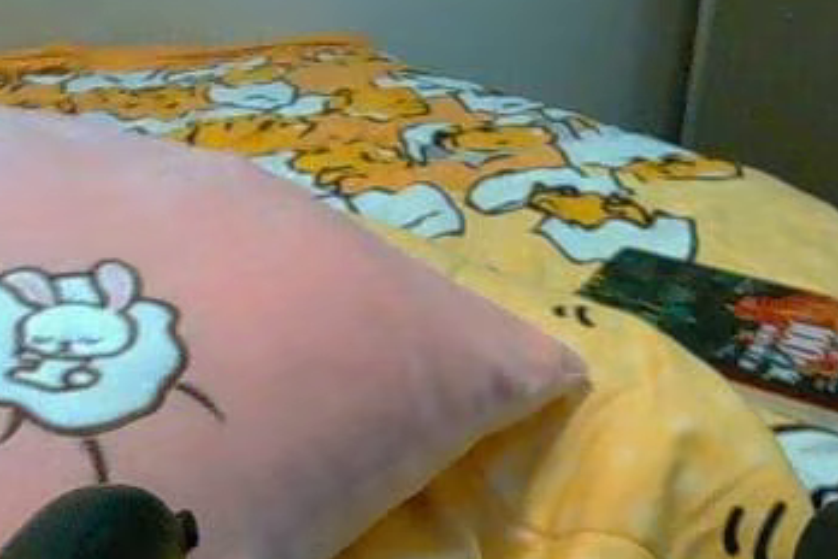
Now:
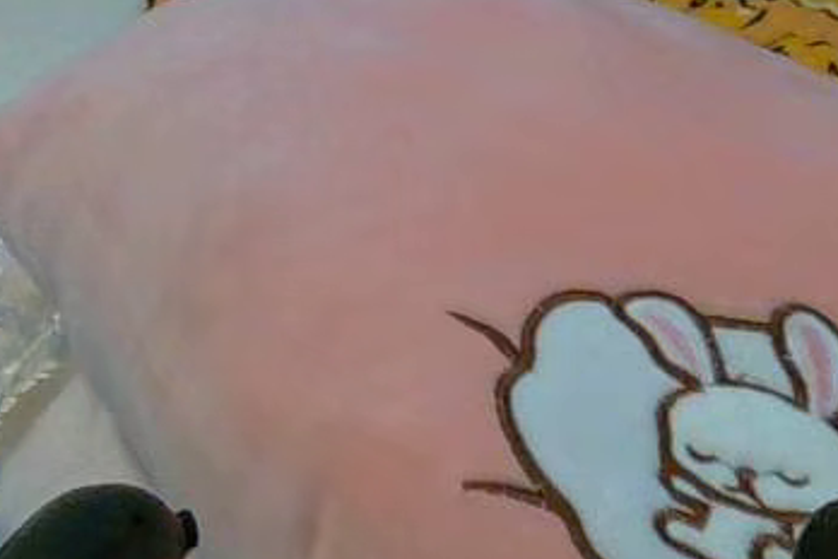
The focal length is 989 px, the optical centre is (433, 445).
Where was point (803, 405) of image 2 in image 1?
[105, 307]
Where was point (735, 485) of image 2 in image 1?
[59, 349]
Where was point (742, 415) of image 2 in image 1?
[66, 317]
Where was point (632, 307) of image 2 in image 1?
[8, 277]
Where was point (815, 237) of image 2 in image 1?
[129, 225]
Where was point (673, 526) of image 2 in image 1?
[18, 373]
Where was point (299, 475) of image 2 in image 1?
out of view
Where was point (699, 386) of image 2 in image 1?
[44, 308]
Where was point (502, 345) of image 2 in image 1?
out of view
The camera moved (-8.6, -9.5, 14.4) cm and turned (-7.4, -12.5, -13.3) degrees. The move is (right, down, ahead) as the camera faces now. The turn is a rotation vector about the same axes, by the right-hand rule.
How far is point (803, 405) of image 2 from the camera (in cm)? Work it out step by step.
Same point in image 1: (105, 307)
Lens distortion: small
Without the rotation = (105, 307) rotated by (7.4, 12.5, 13.3) degrees = (378, 136)
Parallax in x = 378 - 803 = -425 px
Pixels from centre = 378 - 433 = -55 px
Depth = (focal length * move right - pixels from centre * move ahead) / parallax = (989 * (-8.6) - (-55) * 14.4) / (-425) = (-8505.4 - (-792)) / (-425) = -7713.4 / (-425) = 18.1 cm
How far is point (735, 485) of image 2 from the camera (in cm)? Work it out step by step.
Same point in image 1: (59, 349)
Lens distortion: small
Without the rotation = (59, 349) rotated by (7.4, 12.5, 13.3) degrees = (328, 169)
Parallax in x = 328 - 735 = -407 px
Pixels from centre = 328 - 433 = -105 px
Depth = (focal length * move right - pixels from centre * move ahead) / parallax = (989 * (-8.6) - (-105) * 14.4) / (-407) = (-8505.4 - (-1512)) / (-407) = -6993.4 / (-407) = 17.2 cm
